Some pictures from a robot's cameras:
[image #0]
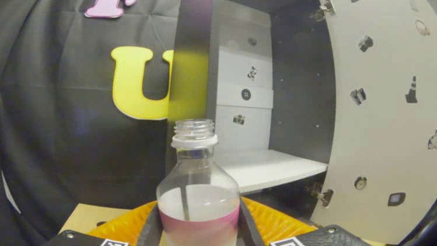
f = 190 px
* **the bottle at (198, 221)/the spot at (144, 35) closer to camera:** the bottle at (198, 221)
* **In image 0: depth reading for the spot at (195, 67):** 11.6 in
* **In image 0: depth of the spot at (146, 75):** 25.0 in
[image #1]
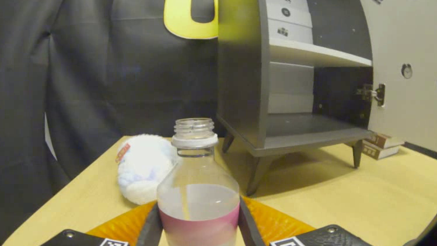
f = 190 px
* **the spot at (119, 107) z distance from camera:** 26.1 in
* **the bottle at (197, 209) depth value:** 4.0 in
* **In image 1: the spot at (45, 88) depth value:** 19.5 in
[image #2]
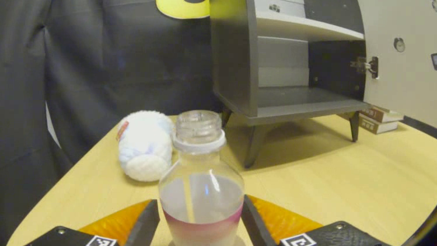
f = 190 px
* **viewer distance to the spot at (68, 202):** 9.3 in
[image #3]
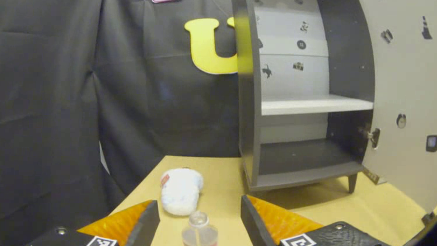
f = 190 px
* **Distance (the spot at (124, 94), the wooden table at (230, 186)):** 26.8 in
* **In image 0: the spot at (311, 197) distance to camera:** 17.6 in
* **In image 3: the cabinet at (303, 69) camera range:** 25.1 in
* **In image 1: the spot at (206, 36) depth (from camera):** 25.4 in
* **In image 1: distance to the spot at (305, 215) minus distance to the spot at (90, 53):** -11.0 in
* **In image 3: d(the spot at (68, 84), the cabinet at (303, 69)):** 39.2 in
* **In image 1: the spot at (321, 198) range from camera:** 13.1 in
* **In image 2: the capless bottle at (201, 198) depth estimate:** 4.3 in
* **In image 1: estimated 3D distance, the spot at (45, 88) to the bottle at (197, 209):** 32.1 in
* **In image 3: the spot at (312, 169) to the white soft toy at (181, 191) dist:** 14.3 in
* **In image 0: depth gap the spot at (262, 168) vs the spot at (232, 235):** 11.8 in
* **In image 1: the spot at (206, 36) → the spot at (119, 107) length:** 18.4 in
